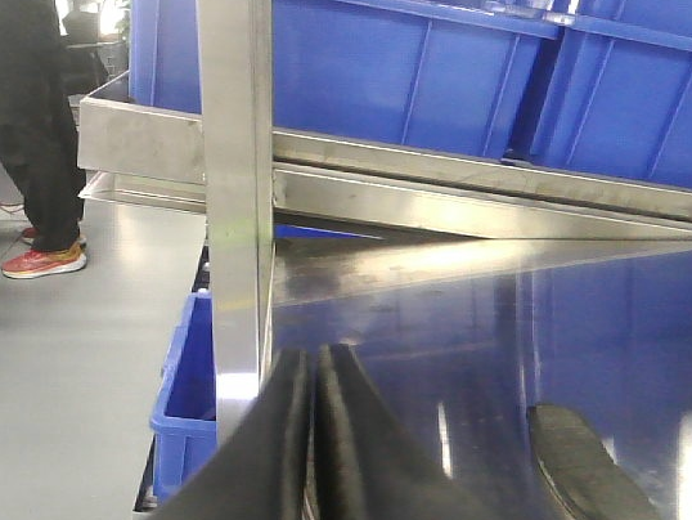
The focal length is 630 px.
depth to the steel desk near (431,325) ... 49.1 cm.
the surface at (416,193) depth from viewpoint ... 64.0 cm.
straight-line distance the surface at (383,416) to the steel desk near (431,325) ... 40.1 cm.
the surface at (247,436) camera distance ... 8.6 cm.
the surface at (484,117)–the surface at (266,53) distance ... 29.9 cm.
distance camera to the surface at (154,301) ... 205.3 cm.
